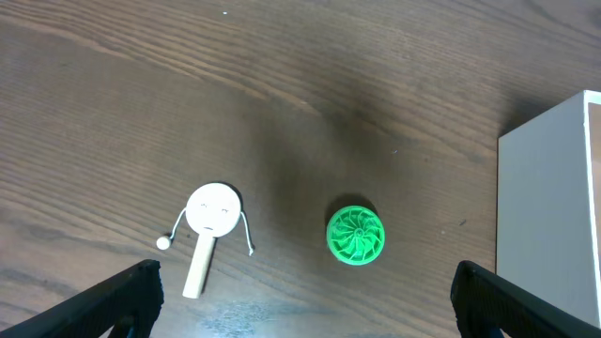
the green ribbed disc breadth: 0.050 meters
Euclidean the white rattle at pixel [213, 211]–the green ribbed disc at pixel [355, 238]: 0.131 meters
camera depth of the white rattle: 0.283 meters
